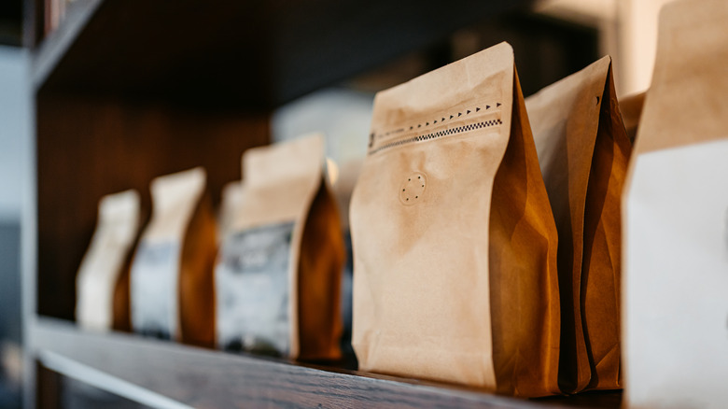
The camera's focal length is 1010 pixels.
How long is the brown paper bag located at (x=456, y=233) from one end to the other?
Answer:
23.4 cm
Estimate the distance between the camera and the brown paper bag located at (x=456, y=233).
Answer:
72.7 cm
